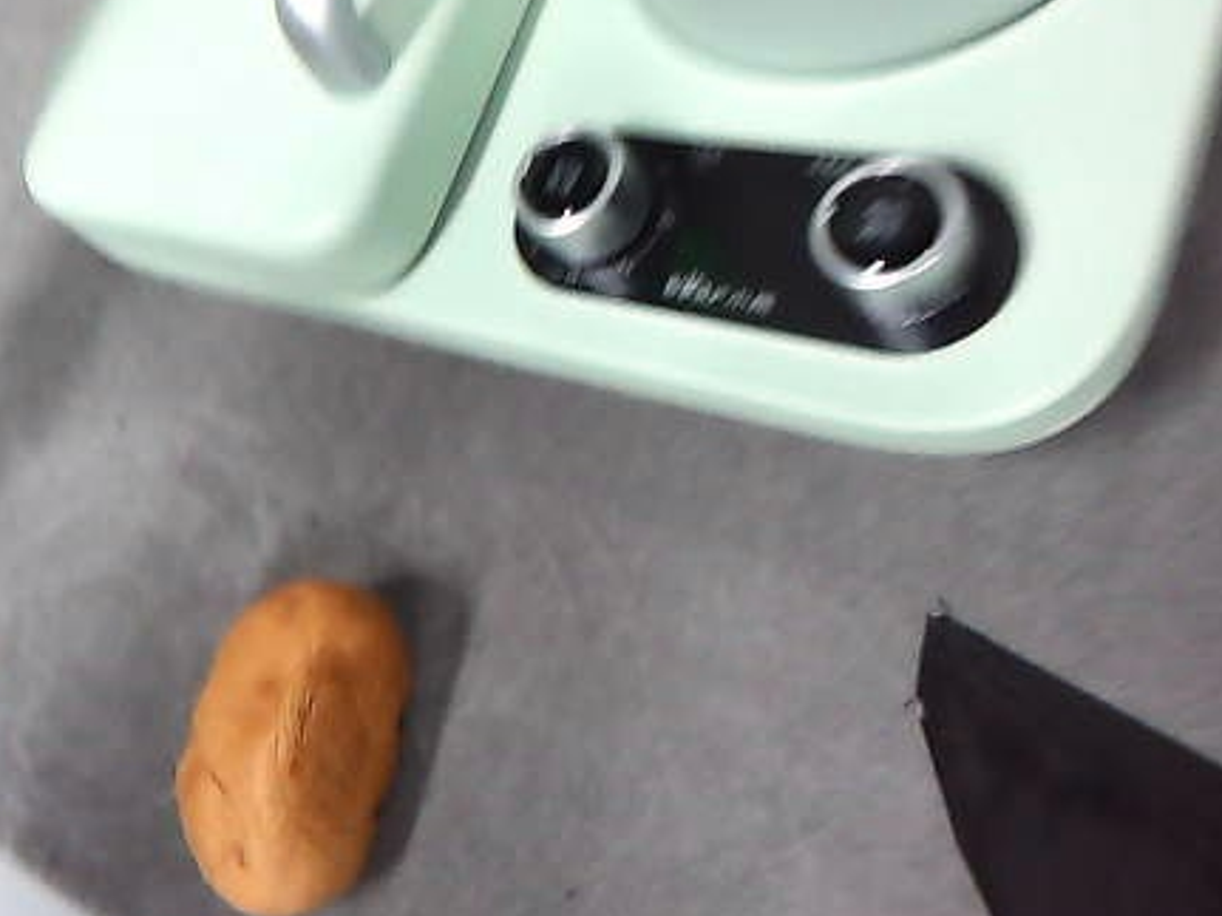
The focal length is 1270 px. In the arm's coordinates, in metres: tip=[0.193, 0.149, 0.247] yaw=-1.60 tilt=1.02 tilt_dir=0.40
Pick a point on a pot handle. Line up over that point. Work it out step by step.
Pot handle: at (327, 29)
Going straight down, the gripper lands at: (1003, 909)
Gap right in the image ≈ -0.107 m
Gap up in the image ≈ 0.217 m
Image right, in the arm's axes = (cos(yaw), sin(yaw)) = (cos(-1.60), sin(-1.60)) = (-0.029, -1.000)
Image up, in the arm's axes = (-sin(yaw), cos(yaw)) = (1.000, -0.029)
Move = gap right × image right + gap up × image up = -0.107 × (-0.029, -1.000) + 0.217 × (1.000, -0.029) = (0.220, 0.101) m
New position = tip + move = (0.193, 0.149) + (0.220, 0.101) = (0.413, 0.250) m
Length of the move = √(0.220² + 0.101²) = 0.242 m
Lined up already (within 0.02 m)? 0.242 ≥ 0.02, so no
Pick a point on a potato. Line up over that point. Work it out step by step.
Potato: at (290, 758)
Going straight down, the gripper lands at: (1003, 909)
Gap right in the image ≈ -0.163 m
Gap up in the image ≈ 0.040 m
Image right, in the arm's axes = (cos(yaw), sin(yaw)) = (cos(-1.60), sin(-1.60)) = (-0.029, -1.000)
Image up, in the arm's axes = (-sin(yaw), cos(yaw)) = (1.000, -0.029)
Move = gap right × image right + gap up × image up = -0.163 × (-0.029, -1.000) + 0.040 × (1.000, -0.029) = (0.045, 0.162) m
New position = tip + move = (0.193, 0.149) + (0.045, 0.162) = (0.238, 0.311) m
Length of the move = √(0.045² + 0.162²) = 0.168 m
Lined up already (within 0.02 m)? 0.168 ≥ 0.02, so no
